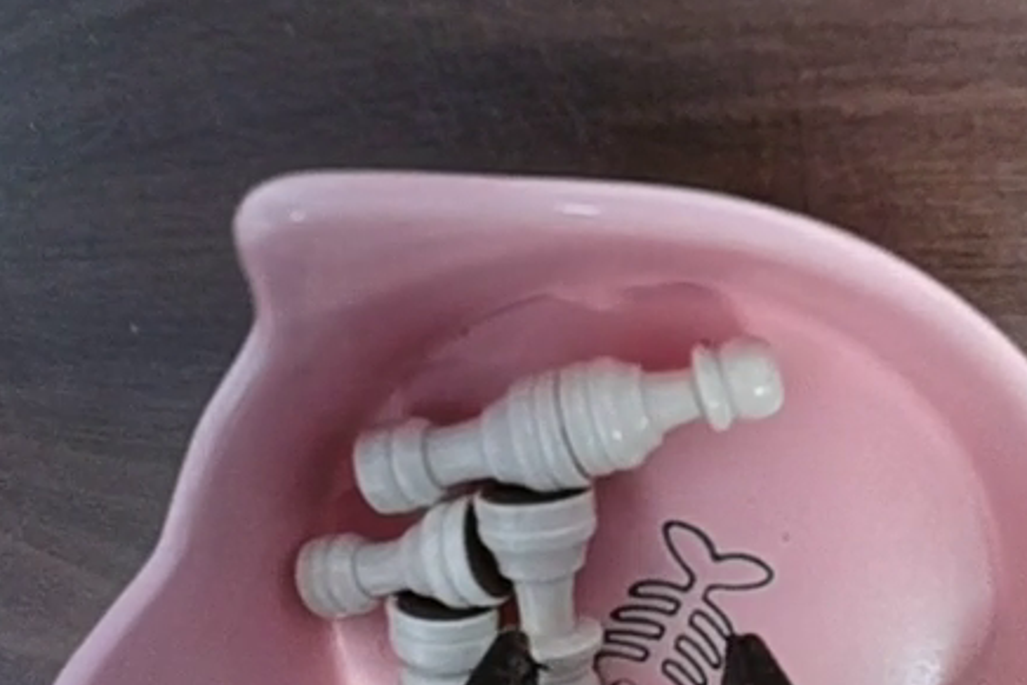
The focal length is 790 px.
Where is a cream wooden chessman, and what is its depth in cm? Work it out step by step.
Position in the image: (571, 424)
Endpoints: (553, 373), (585, 486)
Size in the image = √((585 - 553)² + (486 - 373)²) = 117 px
Real size ≈ 1.5 cm
Distance = focal length · real size / size in the image = 790 · 1.5 / 117 = 10.1 cm
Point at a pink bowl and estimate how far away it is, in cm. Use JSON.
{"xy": [917, 530], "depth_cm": 10.0}
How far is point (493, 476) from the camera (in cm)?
10.2
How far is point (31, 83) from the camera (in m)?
0.145
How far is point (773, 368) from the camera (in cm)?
9.8
